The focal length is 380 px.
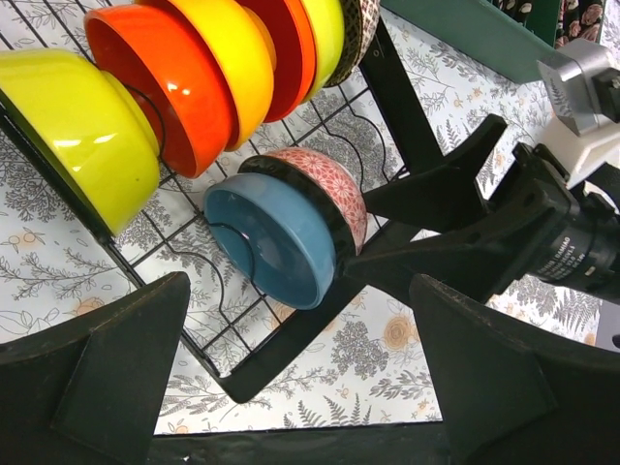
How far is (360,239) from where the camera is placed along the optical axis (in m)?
0.26

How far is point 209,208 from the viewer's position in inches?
11.65

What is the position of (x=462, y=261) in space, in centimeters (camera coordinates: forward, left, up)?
(21.3, -9.0, -1.4)

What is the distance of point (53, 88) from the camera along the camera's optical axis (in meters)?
0.18

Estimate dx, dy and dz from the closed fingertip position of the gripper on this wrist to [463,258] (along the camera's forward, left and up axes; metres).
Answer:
(0.063, -0.092, 0.006)

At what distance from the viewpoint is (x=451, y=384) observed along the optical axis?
4.31 inches

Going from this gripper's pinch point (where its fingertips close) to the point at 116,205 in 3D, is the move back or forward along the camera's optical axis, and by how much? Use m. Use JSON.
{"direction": "forward", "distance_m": 0.053}

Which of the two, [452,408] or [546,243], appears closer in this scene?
[452,408]

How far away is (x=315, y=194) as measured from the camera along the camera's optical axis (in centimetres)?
24.5

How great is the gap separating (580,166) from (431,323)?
5.74 inches

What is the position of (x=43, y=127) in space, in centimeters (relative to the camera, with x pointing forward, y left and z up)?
(17.0, 11.7, 4.9)

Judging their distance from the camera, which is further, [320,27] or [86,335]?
[320,27]

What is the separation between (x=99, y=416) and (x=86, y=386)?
0.033 ft

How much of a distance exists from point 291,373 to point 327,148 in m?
0.23

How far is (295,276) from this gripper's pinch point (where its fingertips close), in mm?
159

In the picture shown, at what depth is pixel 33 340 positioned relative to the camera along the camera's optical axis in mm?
80

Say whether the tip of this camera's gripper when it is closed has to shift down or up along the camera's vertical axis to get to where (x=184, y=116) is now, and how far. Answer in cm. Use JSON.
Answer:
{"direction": "up", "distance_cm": 8.3}

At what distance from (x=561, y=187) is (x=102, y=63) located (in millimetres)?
265

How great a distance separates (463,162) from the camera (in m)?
0.28

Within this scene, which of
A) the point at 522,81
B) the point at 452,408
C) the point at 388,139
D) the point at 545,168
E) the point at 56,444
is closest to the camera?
the point at 56,444

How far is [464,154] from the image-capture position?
10.83 inches

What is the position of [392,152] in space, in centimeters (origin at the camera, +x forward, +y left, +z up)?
(42.3, -10.1, 9.3)

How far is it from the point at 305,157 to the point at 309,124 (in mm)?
125

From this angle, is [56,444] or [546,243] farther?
[546,243]

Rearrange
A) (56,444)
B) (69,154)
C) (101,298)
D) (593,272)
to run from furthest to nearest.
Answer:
1. (101,298)
2. (593,272)
3. (69,154)
4. (56,444)

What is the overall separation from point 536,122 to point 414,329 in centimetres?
35.9

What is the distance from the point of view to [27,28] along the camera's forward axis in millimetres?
260
